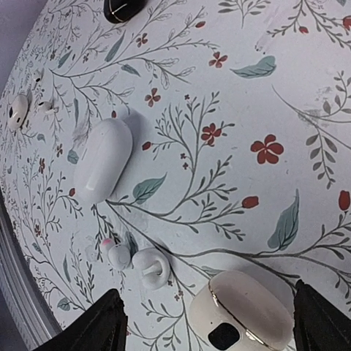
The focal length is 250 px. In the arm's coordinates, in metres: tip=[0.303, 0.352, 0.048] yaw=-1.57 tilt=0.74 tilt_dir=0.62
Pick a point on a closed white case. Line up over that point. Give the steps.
Closed white case: at (102, 161)
Spot straight below the gripper: (226, 289)
Error right in the picture ~ -0.089 m
Error up in the picture ~ 0.071 m
Picture right, in the arm's axes = (cos(yaw), sin(yaw)) = (cos(-1.57), sin(-1.57)) = (0.001, -1.000)
Picture up, in the arm's axes = (-sin(yaw), cos(yaw)) = (1.000, 0.001)
Move = error right * picture right + error up * picture up = -0.089 * (0.001, -1.000) + 0.071 * (1.000, 0.001) = (0.071, 0.089) m
New position = tip + move = (0.303, 0.352) + (0.071, 0.089) = (0.374, 0.441) m
Distance to move = sqrt(0.071**2 + 0.089**2) = 0.114 m
Already lined up (within 0.02 m)? 0.114 >= 0.02, so no
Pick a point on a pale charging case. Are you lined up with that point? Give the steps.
Pale charging case: at (263, 312)
Spot straight below the gripper: (226, 289)
Error right in the picture ~ 0.017 m
Error up in the picture ~ -0.011 m
Picture right, in the arm's axes = (cos(yaw), sin(yaw)) = (cos(-1.57), sin(-1.57)) = (0.001, -1.000)
Picture up, in the arm's axes = (-sin(yaw), cos(yaw)) = (1.000, 0.001)
Move = error right * picture right + error up * picture up = 0.017 * (0.001, -1.000) + (-0.011) * (1.000, 0.001) = (-0.011, -0.017) m
New position = tip + move = (0.303, 0.352) + (-0.011, -0.017) = (0.292, 0.335) m
Distance to move = sqrt((-0.011)**2 + (-0.017)**2) = 0.02025 m
Lined up (within 0.02 m)? 0.02025 >= 0.02, so no
